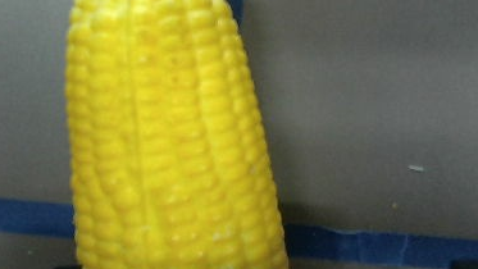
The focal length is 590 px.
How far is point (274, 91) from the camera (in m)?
0.166
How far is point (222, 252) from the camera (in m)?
0.128
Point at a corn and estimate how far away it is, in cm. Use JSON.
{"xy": [180, 237], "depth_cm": 12.6}
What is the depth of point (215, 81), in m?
0.130
